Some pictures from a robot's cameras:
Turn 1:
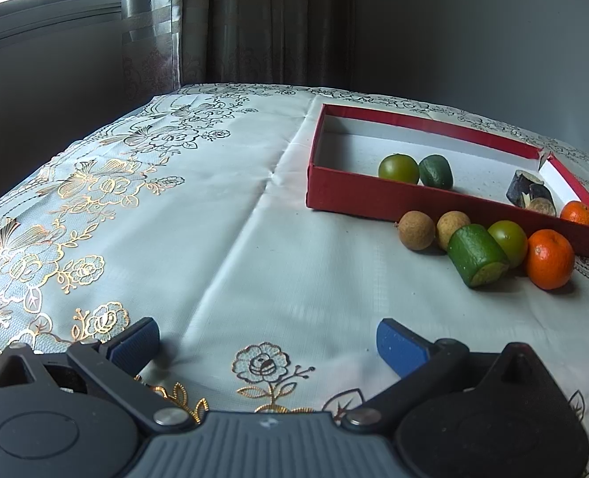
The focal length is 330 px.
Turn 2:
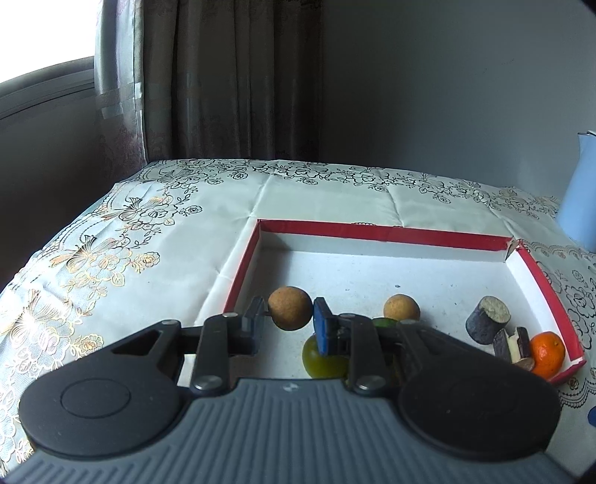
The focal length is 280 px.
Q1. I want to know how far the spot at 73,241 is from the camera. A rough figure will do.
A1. 29 centimetres

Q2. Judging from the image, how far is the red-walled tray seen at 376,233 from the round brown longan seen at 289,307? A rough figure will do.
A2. 17 centimetres

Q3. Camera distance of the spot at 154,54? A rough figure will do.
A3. 45 centimetres

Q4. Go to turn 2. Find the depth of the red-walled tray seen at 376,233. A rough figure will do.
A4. 27 centimetres

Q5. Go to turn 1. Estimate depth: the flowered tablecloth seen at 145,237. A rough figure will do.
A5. 20 centimetres

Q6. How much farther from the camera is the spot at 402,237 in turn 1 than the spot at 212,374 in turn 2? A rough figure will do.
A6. 14 centimetres

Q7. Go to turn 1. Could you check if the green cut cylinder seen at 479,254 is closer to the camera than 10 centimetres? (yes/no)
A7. no

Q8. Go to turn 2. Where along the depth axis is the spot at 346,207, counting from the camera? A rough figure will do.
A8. 38 centimetres

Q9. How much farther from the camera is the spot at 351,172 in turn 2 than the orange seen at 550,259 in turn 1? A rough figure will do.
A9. 33 centimetres

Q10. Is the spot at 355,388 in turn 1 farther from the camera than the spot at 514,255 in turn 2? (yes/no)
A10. no

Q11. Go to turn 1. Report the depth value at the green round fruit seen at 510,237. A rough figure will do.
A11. 18 centimetres

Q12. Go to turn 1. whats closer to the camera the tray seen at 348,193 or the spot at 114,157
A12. the tray seen at 348,193

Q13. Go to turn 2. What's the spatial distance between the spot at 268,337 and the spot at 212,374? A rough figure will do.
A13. 14 centimetres

